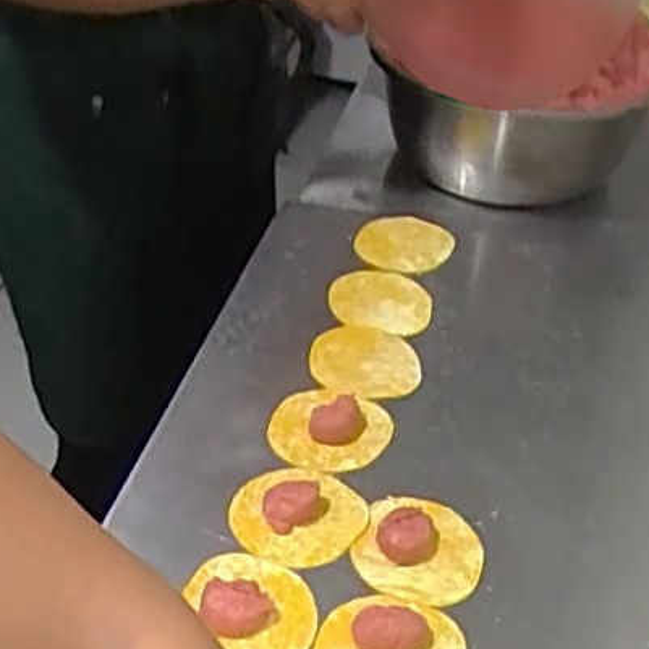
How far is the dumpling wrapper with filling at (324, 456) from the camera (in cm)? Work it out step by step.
Edges: (270, 416), (387, 446)
True size ≈ 8.6 cm
Apparent size = √((387 - 270)² + (446 - 416)²) = 121 px
Focal length ≈ 970 px
Distance = focal length · true size / apparent size = 970 · 8.6 / 121 = 68.9 cm
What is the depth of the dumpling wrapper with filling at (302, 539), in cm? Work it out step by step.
Edges: (227, 519), (368, 519)
True size ≈ 9.2 cm
Apparent size = 368 - 227 = 141 px
Distance = focal length · true size / apparent size = 970 · 9.2 / 141 = 63.3 cm
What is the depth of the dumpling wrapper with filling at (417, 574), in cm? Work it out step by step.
Edges: (349, 551), (484, 551)
True size ≈ 8.6 cm
Apparent size = 484 - 349 = 135 px
Distance = focal length · true size / apparent size = 970 · 8.6 / 135 = 61.8 cm
